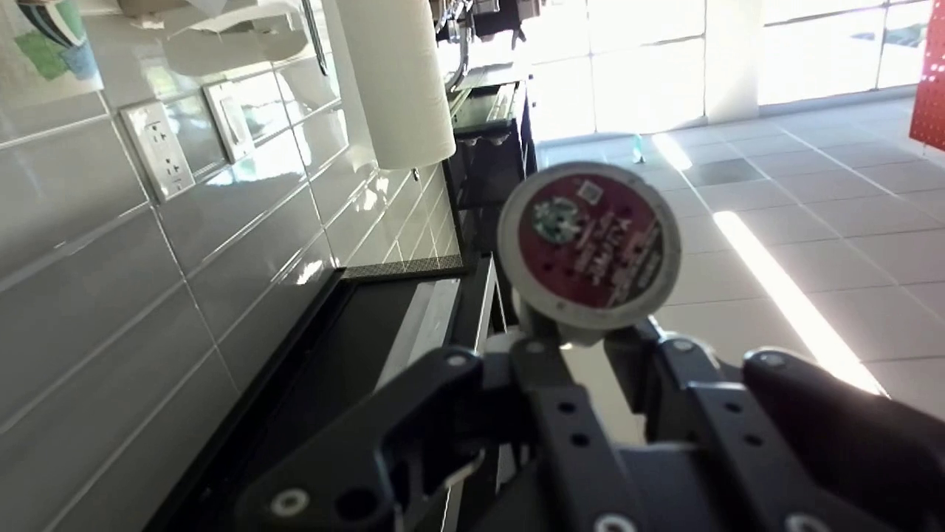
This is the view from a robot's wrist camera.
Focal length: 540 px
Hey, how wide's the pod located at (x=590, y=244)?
5cm

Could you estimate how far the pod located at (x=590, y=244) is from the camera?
14cm

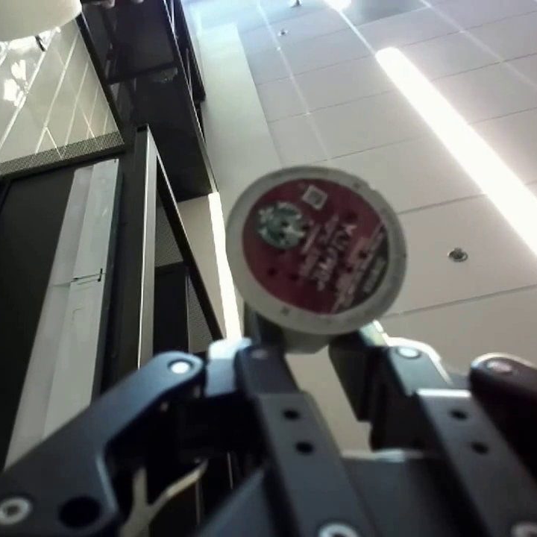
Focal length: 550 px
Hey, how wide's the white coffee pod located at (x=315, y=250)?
4cm

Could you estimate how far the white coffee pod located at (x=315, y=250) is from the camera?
14cm

